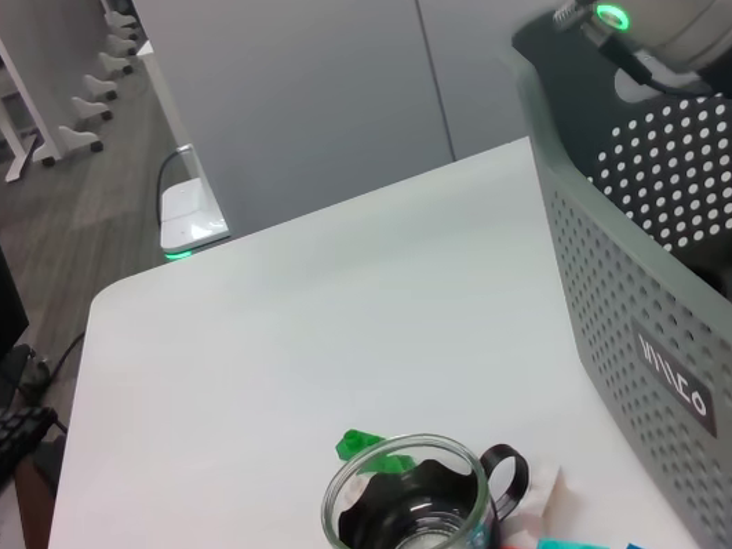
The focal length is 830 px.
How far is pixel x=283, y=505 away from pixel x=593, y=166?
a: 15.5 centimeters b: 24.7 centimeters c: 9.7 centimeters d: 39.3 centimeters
b
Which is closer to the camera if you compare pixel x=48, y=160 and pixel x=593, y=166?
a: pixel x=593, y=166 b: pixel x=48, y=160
a
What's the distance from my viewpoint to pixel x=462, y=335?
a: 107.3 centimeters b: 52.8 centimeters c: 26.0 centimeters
b
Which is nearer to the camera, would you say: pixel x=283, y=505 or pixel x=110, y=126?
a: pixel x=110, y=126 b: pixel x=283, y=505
b
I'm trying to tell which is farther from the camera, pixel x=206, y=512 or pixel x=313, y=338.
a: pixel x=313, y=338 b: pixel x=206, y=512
a
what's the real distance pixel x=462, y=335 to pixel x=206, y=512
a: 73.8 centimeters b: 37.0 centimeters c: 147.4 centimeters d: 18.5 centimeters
d
